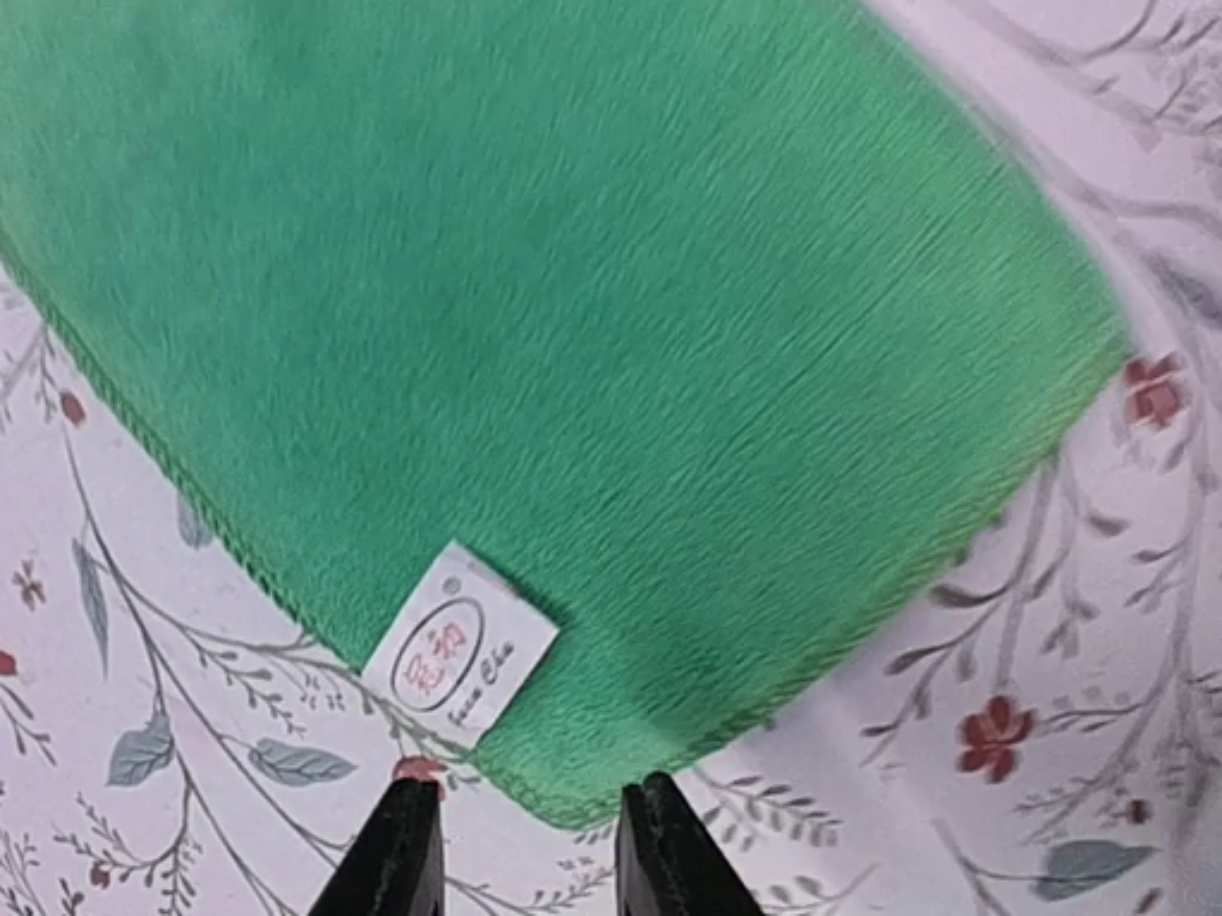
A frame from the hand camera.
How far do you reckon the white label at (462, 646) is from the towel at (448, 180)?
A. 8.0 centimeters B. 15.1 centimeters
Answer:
A
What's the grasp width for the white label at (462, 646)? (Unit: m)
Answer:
0.024 meters
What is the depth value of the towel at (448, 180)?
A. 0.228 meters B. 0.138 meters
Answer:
B
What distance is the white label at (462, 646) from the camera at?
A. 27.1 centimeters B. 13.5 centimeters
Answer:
B
